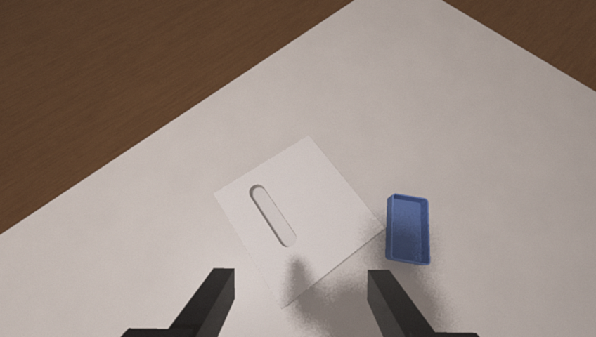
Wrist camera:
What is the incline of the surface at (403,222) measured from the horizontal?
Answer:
~0 deg
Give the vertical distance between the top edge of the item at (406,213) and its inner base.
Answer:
~1.7 cm
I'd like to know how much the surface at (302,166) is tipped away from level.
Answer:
~0 deg
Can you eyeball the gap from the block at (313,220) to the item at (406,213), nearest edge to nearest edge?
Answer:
~0.8 cm
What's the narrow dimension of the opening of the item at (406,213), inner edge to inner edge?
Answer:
~4.0 cm
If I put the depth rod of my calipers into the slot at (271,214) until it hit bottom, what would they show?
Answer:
~1.3 cm
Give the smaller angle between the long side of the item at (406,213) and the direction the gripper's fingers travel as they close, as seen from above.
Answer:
~81 deg
